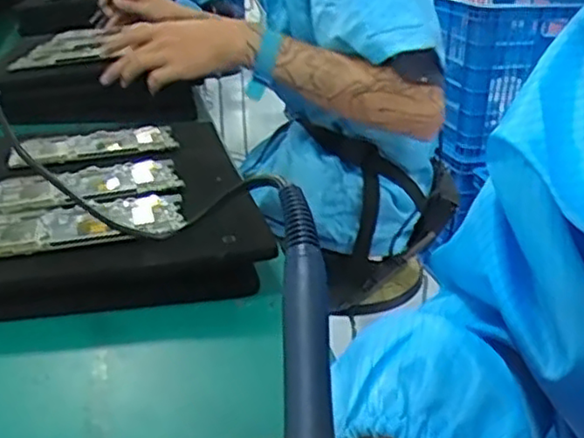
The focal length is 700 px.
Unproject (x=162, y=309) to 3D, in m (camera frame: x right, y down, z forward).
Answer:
(-0.088, 0.061, 0.477)

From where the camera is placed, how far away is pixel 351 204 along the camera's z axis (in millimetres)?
955

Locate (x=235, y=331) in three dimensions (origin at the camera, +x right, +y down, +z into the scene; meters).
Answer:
(-0.037, 0.074, 0.455)

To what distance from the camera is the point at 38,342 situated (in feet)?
1.465

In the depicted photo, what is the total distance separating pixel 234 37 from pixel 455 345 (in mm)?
645

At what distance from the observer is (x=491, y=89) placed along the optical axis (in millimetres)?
1639

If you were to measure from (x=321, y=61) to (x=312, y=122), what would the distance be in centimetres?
17.6

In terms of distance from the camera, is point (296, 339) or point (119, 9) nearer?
point (296, 339)

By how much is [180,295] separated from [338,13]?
43.1 cm

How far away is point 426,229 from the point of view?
1.046 metres

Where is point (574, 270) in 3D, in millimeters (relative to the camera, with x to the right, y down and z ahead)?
(128, 23, 313)

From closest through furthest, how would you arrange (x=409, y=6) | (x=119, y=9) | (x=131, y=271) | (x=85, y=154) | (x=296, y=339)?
(x=296, y=339)
(x=131, y=271)
(x=85, y=154)
(x=409, y=6)
(x=119, y=9)

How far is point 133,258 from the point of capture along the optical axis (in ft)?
1.535

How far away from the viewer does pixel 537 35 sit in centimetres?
162.9

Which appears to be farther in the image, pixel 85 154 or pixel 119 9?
pixel 119 9

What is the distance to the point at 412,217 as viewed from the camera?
3.310 ft

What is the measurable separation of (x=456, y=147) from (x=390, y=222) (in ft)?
2.369

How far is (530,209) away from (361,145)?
2.203ft

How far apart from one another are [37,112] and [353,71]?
0.392m

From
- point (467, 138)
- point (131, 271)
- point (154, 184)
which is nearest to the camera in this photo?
point (131, 271)

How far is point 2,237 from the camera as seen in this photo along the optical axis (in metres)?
0.493

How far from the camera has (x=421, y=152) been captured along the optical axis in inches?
39.31

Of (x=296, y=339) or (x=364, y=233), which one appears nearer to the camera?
(x=296, y=339)
